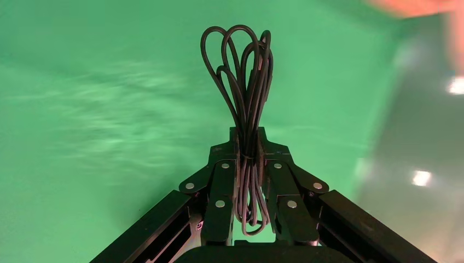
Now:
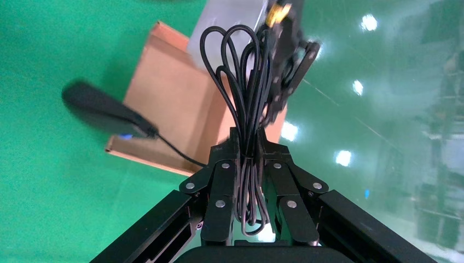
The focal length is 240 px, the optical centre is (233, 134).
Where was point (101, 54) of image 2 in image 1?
out of view
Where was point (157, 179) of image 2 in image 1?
[354, 28]
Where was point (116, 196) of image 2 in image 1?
[305, 48]
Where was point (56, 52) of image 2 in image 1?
out of view
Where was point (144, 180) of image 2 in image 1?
[338, 27]
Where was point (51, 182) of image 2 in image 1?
[232, 16]
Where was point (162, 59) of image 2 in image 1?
out of view
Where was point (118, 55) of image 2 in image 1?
out of view
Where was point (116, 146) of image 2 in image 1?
out of view
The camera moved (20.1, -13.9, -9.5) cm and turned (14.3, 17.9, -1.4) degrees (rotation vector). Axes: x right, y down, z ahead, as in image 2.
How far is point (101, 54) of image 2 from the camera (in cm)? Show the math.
Same point in image 1: out of view, so can't triangulate
Estimated depth: about 40.5 cm
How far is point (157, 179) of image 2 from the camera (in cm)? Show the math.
Same point in image 1: (354, 28)
Lens distortion: small
With the camera's turn undone = (354, 28) rotated by (-14.3, -17.9, 1.4) degrees = (267, 102)
Shift in x = 267 - 157 = 110 px
Pixels from centre = 267 - 233 = 34 px
Depth = (focal length * move right - pixels from centre * move ahead) / shift = (240 * 20.1 - 34 * (-9.5)) / 110 = (4824 - (-323)) / 110 = 5147 / 110 = 46.8 cm
